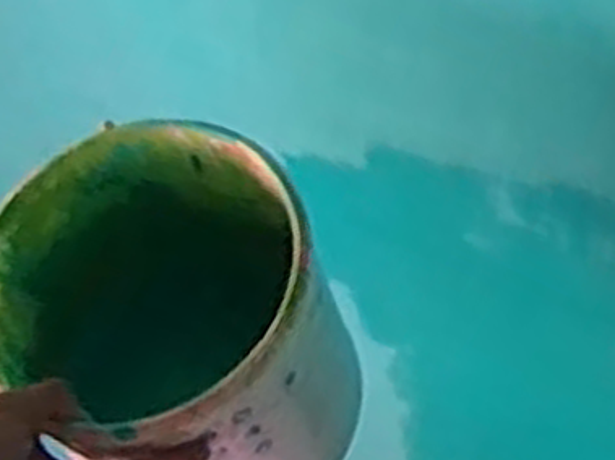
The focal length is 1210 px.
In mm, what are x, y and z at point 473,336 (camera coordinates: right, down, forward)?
(155, 100, 1126)

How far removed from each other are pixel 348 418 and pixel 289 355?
0.483ft

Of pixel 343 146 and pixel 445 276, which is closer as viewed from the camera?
pixel 343 146

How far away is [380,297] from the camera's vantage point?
111.4 centimetres

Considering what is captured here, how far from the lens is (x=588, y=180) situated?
2.717 ft

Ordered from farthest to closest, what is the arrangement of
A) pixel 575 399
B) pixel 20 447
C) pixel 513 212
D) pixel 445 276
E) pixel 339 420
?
pixel 575 399, pixel 445 276, pixel 513 212, pixel 339 420, pixel 20 447

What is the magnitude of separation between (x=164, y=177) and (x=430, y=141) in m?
0.250

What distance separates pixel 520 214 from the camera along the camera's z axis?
89.9 cm

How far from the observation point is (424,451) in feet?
4.559

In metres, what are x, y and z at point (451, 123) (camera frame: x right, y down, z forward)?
(0.104, -0.076, 0.862)

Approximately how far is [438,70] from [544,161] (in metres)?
0.099

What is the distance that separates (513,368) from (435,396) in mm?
143

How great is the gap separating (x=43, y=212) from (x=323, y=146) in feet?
1.021

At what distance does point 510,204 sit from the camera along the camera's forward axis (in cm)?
89.6

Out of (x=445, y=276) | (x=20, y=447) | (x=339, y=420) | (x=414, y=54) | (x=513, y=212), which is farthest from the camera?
(x=445, y=276)

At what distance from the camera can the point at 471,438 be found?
1341 millimetres

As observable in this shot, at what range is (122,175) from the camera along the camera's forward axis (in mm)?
695

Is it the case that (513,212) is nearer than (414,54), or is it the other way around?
(414,54)

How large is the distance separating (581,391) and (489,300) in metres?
0.163

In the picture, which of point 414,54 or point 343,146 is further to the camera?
point 343,146

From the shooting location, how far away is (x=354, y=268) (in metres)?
1.101

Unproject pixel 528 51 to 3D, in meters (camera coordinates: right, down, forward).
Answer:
(0.138, -0.113, 0.747)

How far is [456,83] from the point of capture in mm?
823
